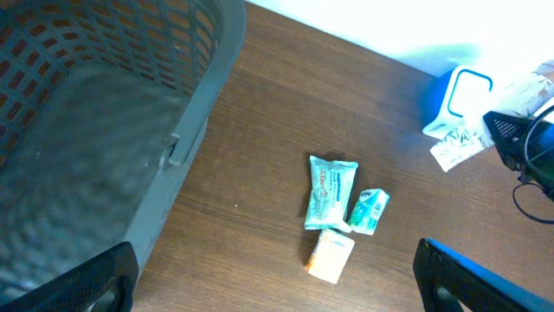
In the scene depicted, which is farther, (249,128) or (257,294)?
(249,128)

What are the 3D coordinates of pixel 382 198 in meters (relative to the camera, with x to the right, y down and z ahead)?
(0.176, 0.069, 0.474)

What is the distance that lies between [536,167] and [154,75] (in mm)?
569

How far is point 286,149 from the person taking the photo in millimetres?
512

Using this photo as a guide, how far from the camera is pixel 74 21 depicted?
37.0 centimetres

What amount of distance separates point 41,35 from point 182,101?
7.87 inches

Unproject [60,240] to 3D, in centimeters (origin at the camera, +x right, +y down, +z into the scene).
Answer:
(-32.0, 12.3, 40.9)

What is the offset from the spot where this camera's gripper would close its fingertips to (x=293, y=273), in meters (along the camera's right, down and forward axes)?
(0.026, 0.160, 0.372)

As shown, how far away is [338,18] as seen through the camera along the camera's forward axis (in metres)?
0.54

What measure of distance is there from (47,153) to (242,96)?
324 mm

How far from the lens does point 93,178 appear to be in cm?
43.6

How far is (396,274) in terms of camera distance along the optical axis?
0.50 m

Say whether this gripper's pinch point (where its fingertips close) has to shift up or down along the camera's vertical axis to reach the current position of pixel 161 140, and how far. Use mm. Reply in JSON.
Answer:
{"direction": "up", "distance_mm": 61}

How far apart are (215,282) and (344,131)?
350 mm

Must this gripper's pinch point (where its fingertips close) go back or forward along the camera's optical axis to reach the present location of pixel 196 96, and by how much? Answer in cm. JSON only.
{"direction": "forward", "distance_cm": 11.5}

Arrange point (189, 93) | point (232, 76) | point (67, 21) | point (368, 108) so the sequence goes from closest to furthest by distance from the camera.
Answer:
point (67, 21), point (189, 93), point (232, 76), point (368, 108)

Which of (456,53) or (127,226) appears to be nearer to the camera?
(127,226)

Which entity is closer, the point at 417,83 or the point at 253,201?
the point at 253,201

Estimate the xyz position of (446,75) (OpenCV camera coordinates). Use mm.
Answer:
(326, -157, 538)

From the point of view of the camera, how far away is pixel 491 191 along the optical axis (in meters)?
0.57

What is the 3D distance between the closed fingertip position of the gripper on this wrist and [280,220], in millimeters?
394

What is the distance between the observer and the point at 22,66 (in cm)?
36.7

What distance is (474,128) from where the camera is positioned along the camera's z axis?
460mm

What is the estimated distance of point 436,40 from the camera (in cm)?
51.8

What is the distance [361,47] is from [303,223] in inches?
15.11

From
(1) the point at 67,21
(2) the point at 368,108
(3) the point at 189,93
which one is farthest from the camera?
(2) the point at 368,108

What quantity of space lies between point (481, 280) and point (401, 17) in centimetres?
54.0
